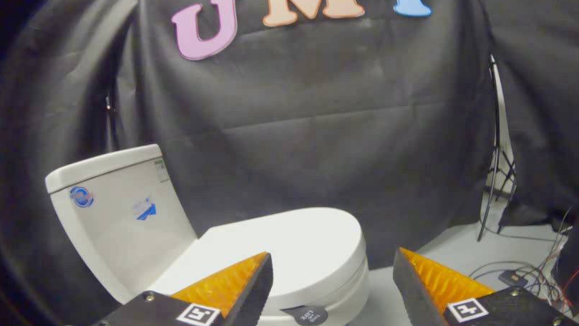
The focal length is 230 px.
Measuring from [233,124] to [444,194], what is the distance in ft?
2.746

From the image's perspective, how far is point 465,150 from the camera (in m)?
0.701

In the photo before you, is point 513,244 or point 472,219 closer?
point 513,244

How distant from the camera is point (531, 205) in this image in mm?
625

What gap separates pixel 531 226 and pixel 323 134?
1152 mm

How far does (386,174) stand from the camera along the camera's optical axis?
74.1 cm

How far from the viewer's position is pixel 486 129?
0.677 metres

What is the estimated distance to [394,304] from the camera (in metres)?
0.577

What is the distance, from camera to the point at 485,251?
64.6 centimetres

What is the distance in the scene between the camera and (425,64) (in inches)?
24.85

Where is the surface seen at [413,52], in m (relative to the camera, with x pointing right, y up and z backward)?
(0.401, 0.443, -0.638)

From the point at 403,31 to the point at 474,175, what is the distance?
0.718 m

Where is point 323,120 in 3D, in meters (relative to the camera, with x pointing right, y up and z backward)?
(0.108, 0.161, -0.745)

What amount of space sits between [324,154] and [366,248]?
1.480 ft

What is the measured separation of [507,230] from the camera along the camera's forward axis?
2.339 ft

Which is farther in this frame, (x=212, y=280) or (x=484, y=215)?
(x=484, y=215)

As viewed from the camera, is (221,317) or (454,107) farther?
(454,107)
